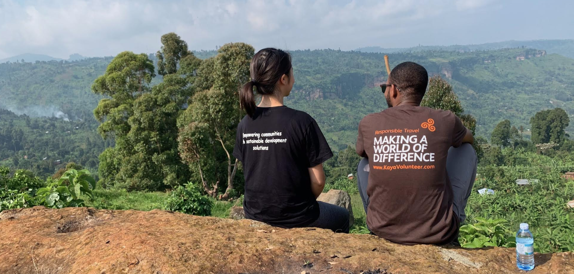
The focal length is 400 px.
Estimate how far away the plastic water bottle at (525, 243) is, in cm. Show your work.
Edge pixels: (524, 222), (525, 270)
Real size ~ 28.8 cm
Apparent size = sqrt((525 - 524)**2 + (270 - 222)**2) = 48 px
Distance = focal length * real size / apparent size = 400 * 28.8 / 48 = 240.0 cm
